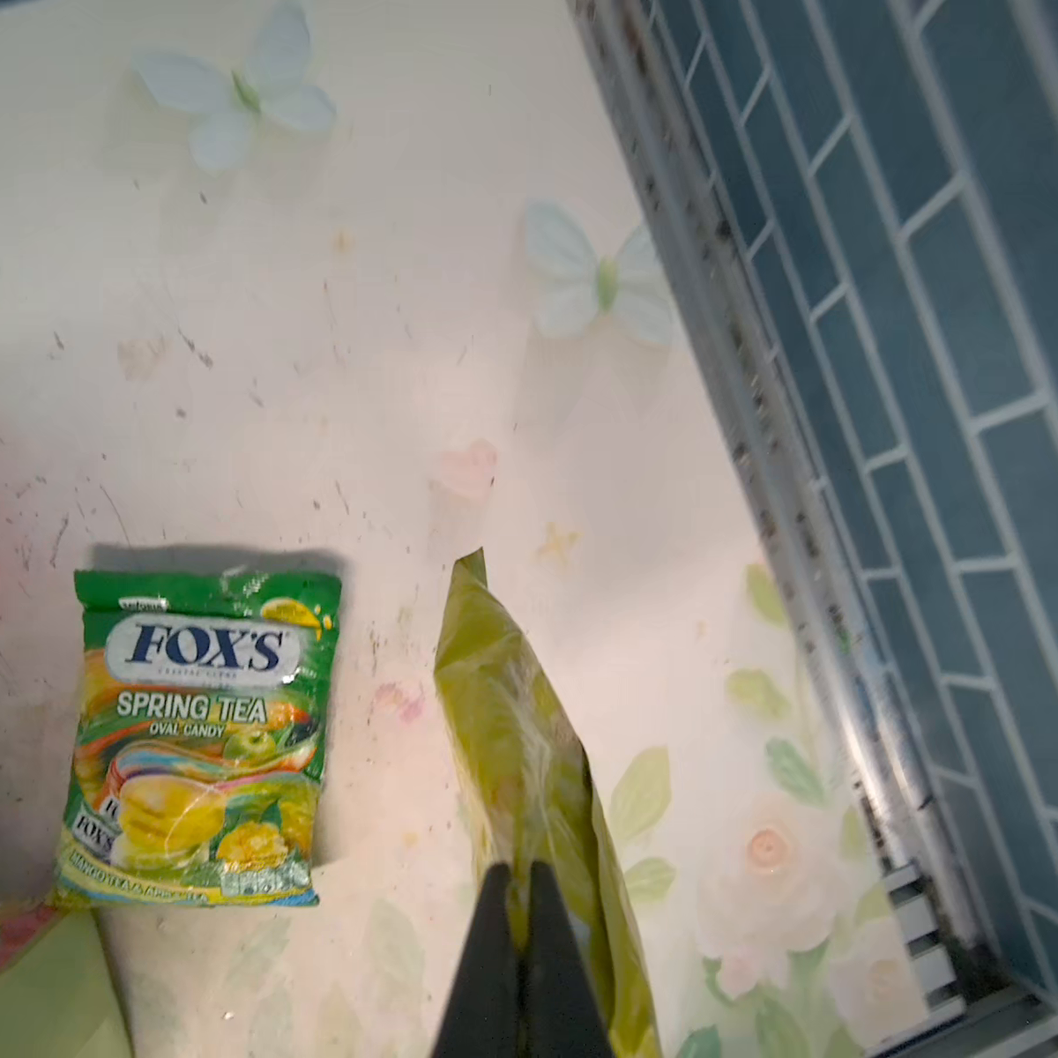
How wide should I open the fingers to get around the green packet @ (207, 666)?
12.0 centimetres.
